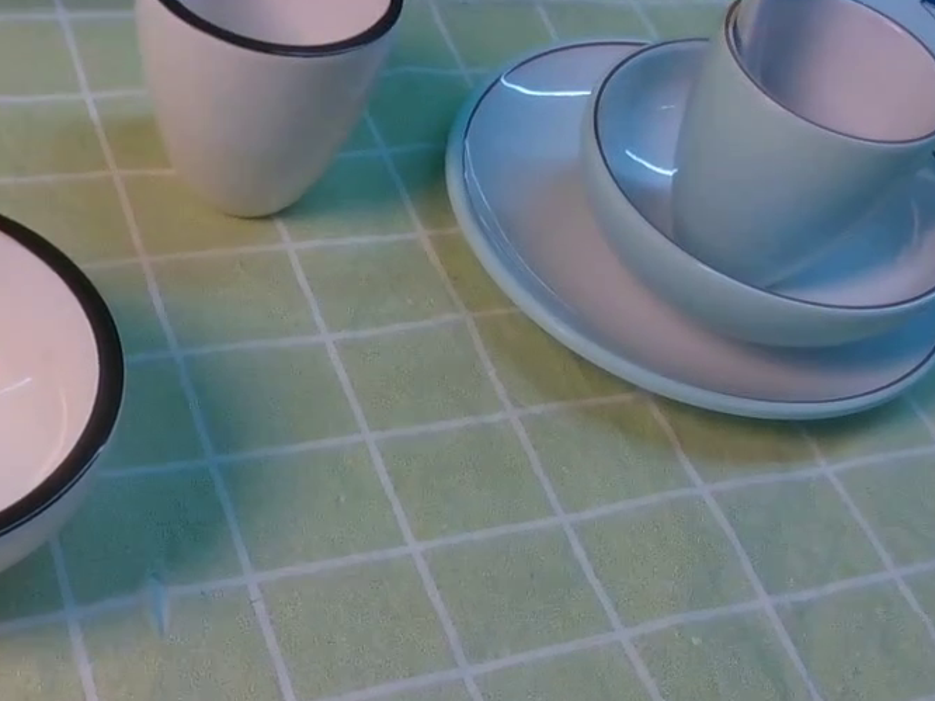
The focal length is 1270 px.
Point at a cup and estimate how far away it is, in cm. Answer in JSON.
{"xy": [266, 49], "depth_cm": 34.9}
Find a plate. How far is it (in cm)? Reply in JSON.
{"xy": [521, 208], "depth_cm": 44.3}
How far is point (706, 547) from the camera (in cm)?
38.0
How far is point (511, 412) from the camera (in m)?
0.397
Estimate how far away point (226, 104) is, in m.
0.368
